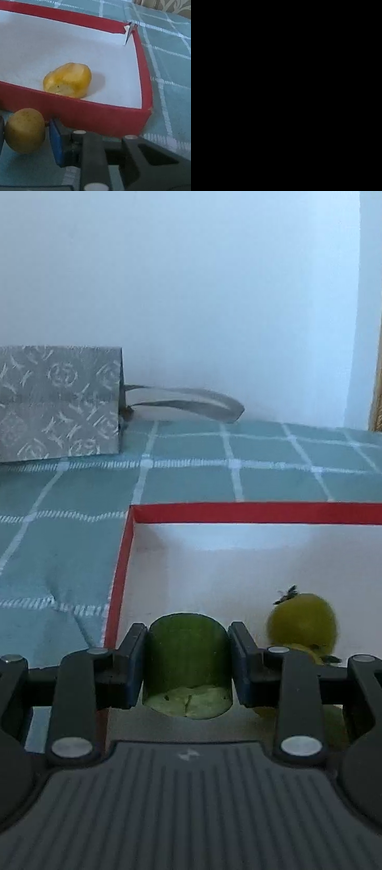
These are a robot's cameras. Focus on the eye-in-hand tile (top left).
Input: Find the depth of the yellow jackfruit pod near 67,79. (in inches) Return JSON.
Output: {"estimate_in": 8.5}
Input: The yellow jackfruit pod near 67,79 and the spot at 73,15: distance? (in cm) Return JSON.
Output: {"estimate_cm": 15.7}
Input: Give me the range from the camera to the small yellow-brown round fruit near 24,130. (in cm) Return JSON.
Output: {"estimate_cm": 13.1}
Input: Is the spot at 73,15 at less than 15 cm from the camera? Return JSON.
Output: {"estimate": false}
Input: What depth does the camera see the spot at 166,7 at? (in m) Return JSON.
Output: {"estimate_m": 0.697}
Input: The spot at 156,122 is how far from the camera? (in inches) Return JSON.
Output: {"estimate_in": 9.4}
